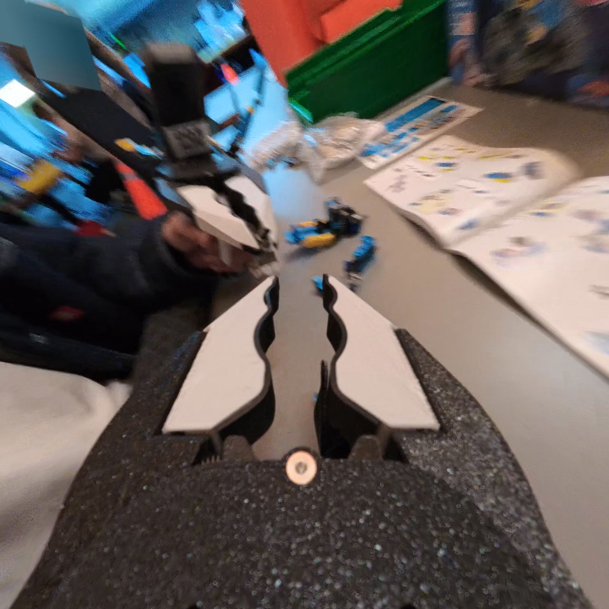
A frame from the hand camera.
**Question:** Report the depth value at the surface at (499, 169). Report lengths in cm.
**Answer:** About 26.0 cm from the camera.

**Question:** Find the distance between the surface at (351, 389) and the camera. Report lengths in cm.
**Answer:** About 7.2 cm from the camera.

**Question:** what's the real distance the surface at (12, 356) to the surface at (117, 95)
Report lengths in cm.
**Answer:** ~255.0 cm

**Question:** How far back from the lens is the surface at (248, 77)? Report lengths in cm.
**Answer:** I'd say 138.4 cm.

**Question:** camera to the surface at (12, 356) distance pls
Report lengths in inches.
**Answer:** Maybe 11.1 in.

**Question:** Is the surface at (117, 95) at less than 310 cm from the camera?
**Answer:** yes

